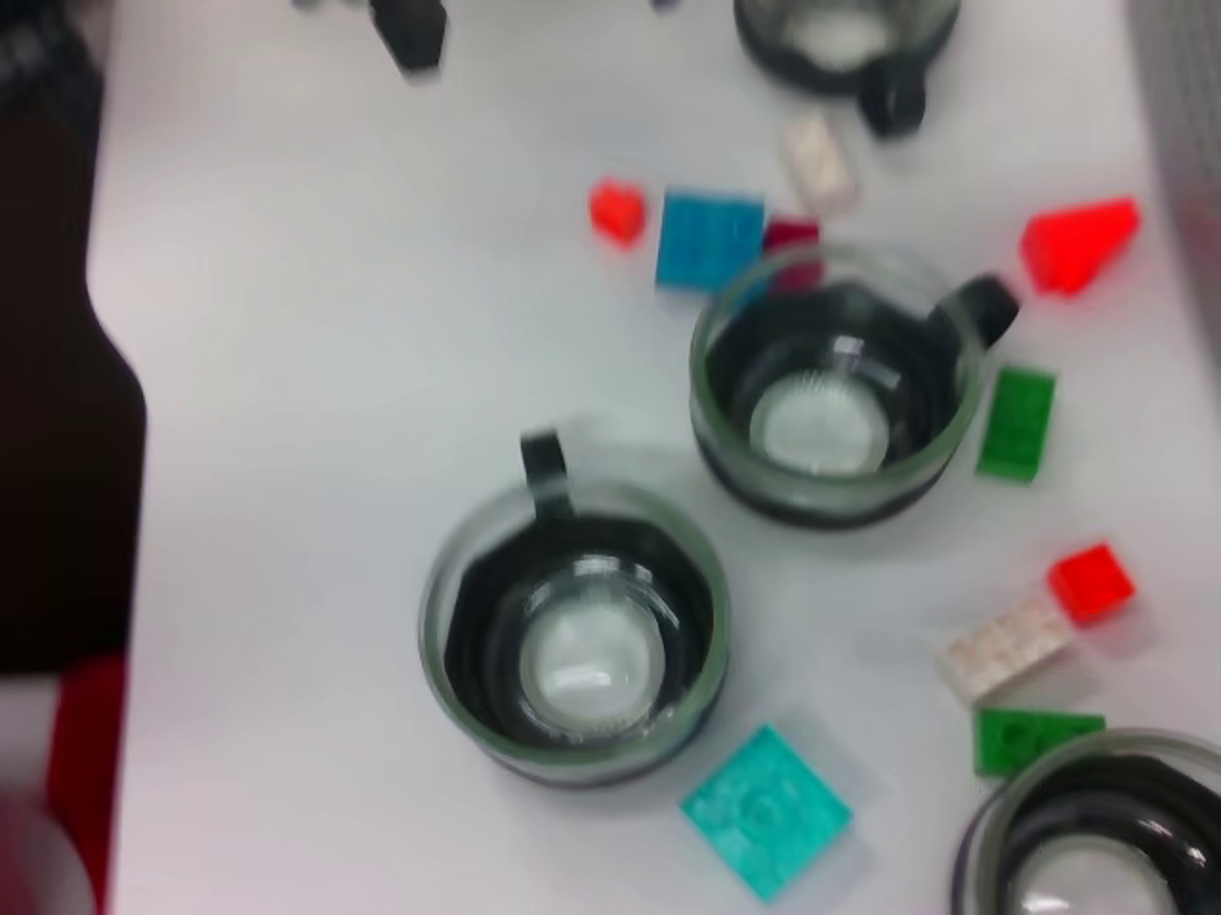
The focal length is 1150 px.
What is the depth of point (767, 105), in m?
0.418
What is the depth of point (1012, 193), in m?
0.391
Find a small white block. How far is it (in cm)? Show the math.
Location: (1027, 633)
Edges: (948, 682), (1059, 614)
Apparent span = √((1059 − 948)² + (682 − 614)²) = 130 px
Real span ≈ 3.7 cm
Distance from the camera = focal length × real span ÷ apparent span = 1150 × 3.7 ÷ 130 = 32.7 cm
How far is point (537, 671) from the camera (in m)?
0.329
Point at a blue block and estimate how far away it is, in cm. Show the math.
Location: (765, 811)
Edges: (721, 766), (812, 861)
Apparent span = √((812 − 721)² + (861 − 766)²) = 132 px
Real span ≈ 3.3 cm
Distance from the camera = focal length × real span ÷ apparent span = 1150 × 3.3 ÷ 132 = 28.8 cm
